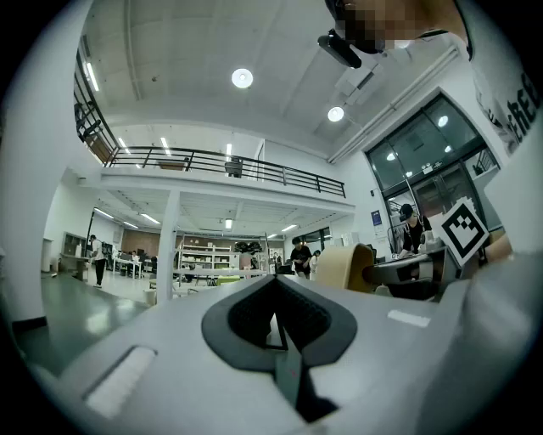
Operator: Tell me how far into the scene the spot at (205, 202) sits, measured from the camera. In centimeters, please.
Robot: Estimated at 322.3 cm.
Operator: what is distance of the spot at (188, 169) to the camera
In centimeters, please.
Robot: The spot at (188, 169) sits about 255.1 cm away.
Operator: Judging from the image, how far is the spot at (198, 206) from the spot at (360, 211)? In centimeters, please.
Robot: Around 497.2 cm, point to point.
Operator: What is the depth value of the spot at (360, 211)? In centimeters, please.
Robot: Around 371.7 cm.
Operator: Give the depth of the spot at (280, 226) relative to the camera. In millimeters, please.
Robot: Approximately 5415 mm.
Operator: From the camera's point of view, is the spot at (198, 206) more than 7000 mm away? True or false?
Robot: false
